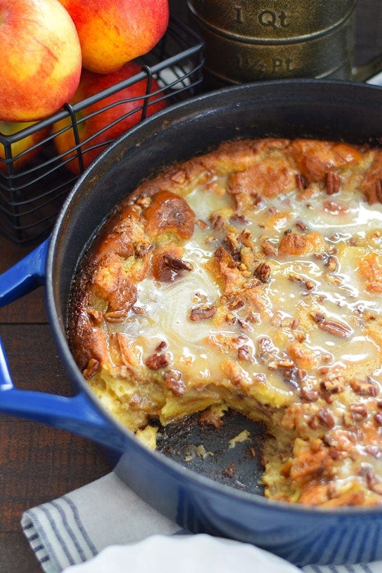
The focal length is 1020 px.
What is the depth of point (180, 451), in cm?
56.5
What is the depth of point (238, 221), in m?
0.624
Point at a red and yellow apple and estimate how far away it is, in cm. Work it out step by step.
Location: (105, 116)
Endpoints: (60, 153), (153, 78)
Apparent span = √((153 - 60)² + (153 - 78)²) = 119 px
Real span ≈ 7.5 cm
Depth = focal length · real span / apparent span = 1020 · 7.5 / 119 = 64.3 cm
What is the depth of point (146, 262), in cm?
60.5
